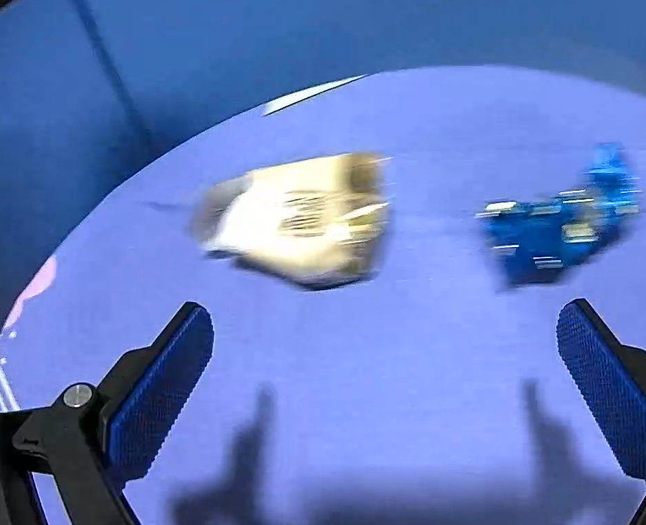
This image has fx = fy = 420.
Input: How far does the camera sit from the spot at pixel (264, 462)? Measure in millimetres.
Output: ~154 millimetres.
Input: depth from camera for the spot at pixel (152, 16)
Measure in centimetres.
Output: ~24 centimetres.
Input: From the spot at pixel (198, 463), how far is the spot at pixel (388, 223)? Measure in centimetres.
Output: ~14 centimetres.
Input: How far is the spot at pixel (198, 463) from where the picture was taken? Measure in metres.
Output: ~0.16 metres.
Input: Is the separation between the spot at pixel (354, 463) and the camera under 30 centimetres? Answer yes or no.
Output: Yes.
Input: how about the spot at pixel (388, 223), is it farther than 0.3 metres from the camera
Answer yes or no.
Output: No.
